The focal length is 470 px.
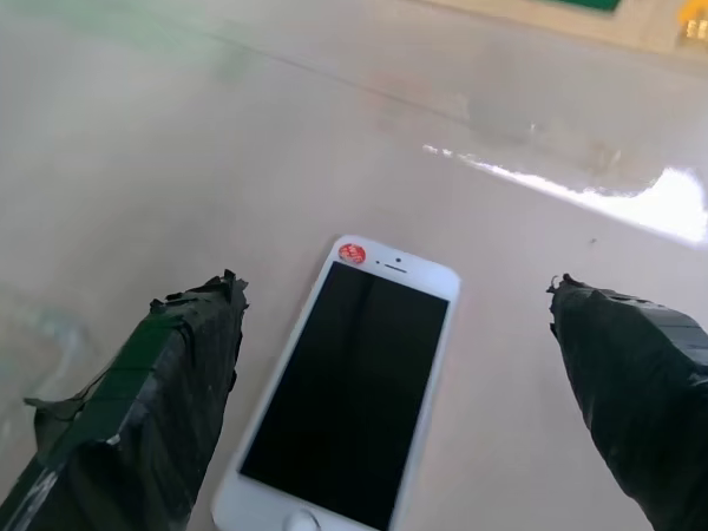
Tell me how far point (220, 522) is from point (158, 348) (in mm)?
93

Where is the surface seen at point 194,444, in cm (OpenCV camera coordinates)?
(-2.5, 2.8, 7.3)

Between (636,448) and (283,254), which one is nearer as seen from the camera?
(636,448)

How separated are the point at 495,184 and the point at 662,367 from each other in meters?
0.171

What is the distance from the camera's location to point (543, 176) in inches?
9.23

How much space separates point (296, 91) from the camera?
10.00 inches

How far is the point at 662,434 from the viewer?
0.218 feet

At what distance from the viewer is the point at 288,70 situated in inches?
10.40

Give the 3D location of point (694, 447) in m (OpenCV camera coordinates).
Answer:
(0.045, 0.024, 0.061)

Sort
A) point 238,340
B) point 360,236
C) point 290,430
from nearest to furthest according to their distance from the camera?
point 238,340, point 290,430, point 360,236

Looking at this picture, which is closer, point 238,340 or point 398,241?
point 238,340

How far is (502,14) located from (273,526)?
1.049 ft

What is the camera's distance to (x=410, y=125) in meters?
0.247

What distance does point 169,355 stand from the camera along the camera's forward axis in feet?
0.219

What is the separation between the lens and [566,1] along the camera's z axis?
0.284 metres

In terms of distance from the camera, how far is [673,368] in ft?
0.213

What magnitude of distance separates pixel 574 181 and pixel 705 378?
193 millimetres
